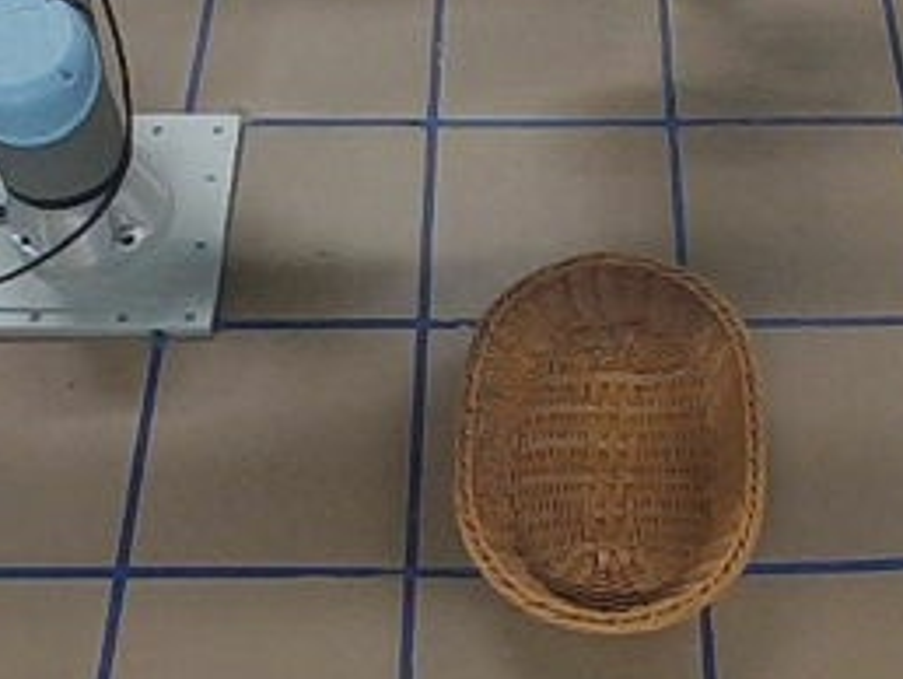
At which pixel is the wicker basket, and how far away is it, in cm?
(614, 449), 109.2 cm
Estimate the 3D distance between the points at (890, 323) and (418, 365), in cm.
43.3
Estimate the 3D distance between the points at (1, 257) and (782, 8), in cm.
83.0
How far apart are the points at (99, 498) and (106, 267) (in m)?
0.23
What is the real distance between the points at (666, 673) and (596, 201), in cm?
47.2
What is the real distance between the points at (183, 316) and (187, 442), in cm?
12.8
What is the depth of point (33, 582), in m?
1.06
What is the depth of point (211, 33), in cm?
135.7
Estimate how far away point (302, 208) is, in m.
1.25
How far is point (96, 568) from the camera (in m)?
1.06
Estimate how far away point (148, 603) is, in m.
1.05
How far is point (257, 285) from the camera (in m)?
1.21
